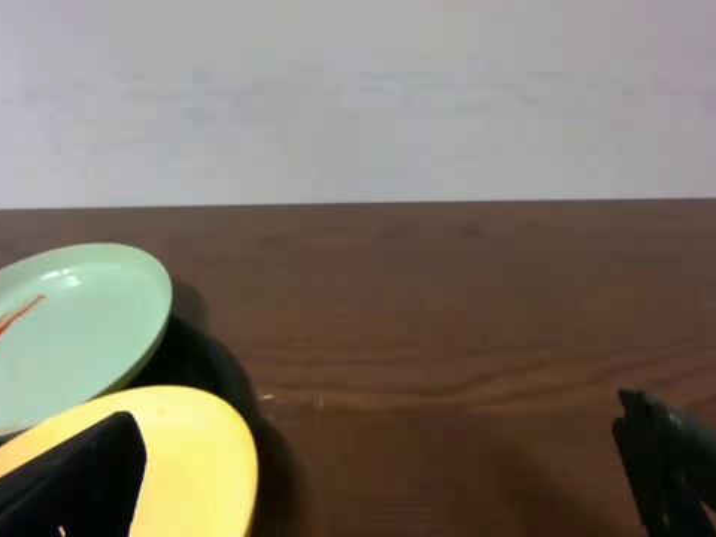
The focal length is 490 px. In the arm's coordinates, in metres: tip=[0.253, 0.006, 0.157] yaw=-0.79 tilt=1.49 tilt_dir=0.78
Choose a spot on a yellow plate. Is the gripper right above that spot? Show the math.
Yellow plate: at (185, 439)
Spot straight below the gripper: below the picture
Error right in the picture ≈ -0.105 m
Error up in the picture ≈ 0.120 m
Picture right, in the arm's axes = (cos(yaw), sin(yaw)) = (cos(-0.79), sin(-0.79)) = (0.704, -0.710)
Picture up, in the arm's axes = (-sin(yaw), cos(yaw)) = (0.710, 0.704)
Move = error right × picture right + error up × picture up = -0.105 × (0.704, -0.710) + 0.120 × (0.710, 0.704) = (0.011, 0.159) m
New position = tip + move = (0.253, 0.006) + (0.011, 0.159) = (0.264, 0.165) m
Distance to move = √(0.011² + 0.159²) = 0.159 m
Lined up (within 0.02 m)? 0.159 ≥ 0.02, so no
